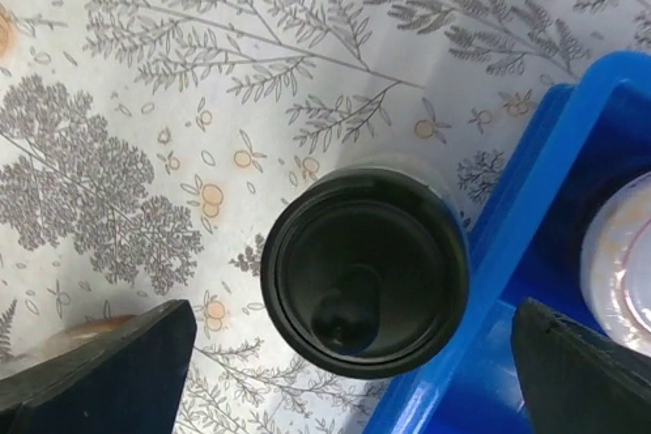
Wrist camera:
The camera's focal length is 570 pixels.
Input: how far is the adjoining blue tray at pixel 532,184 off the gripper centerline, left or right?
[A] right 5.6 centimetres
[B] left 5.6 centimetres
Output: [A] right 5.6 centimetres
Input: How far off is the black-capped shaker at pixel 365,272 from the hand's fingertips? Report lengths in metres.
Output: 0.013 metres
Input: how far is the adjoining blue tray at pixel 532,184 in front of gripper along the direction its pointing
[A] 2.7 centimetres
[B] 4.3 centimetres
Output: [B] 4.3 centimetres
